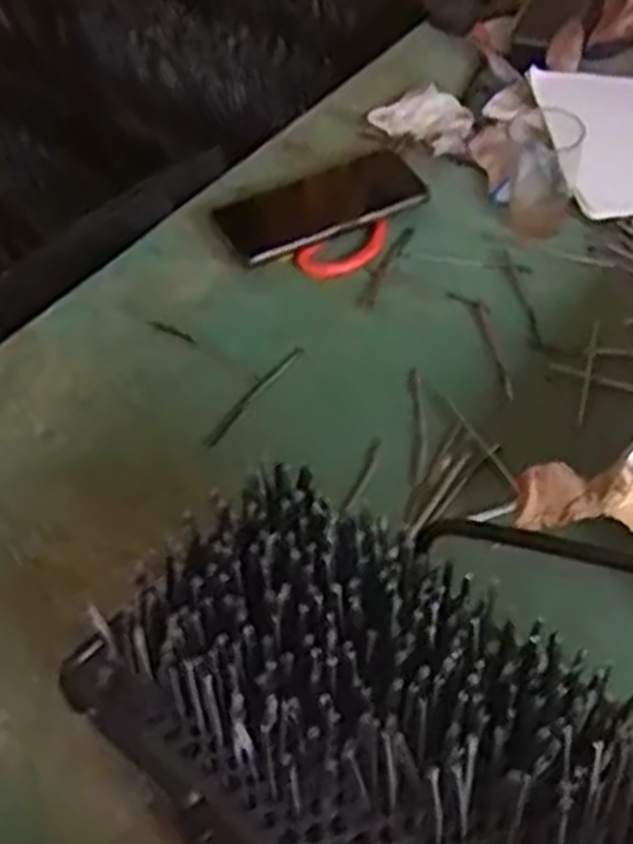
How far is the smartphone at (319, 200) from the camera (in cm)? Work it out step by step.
Opposite edges: (223, 241), (415, 172)
Real size across the view ≈ 16.3 cm
Apparent size = √((415 − 223)² + (241 − 172)²) = 204 px
Focal length ≈ 970 px
Distance from the camera = focal length × real size / apparent size = 970 × 16.3 / 204 = 77.5 cm
